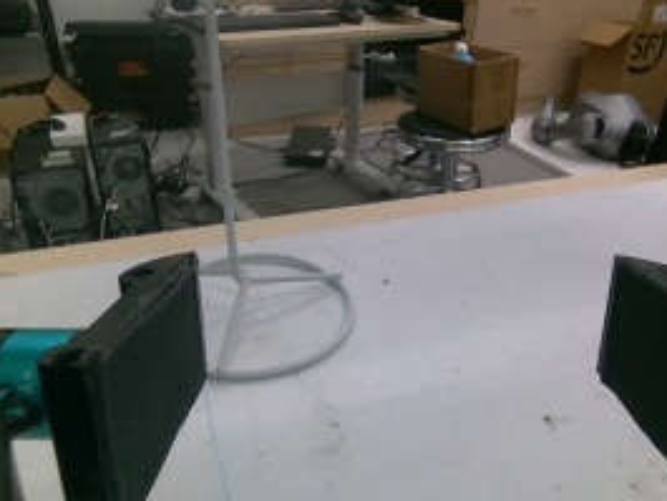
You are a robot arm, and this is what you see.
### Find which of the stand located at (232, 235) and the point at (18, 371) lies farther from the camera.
the stand located at (232, 235)

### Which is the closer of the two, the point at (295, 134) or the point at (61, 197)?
the point at (61, 197)

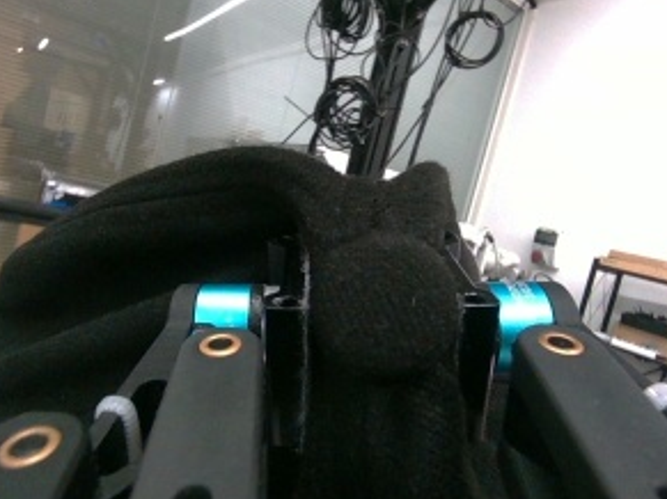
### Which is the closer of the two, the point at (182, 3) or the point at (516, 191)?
the point at (182, 3)

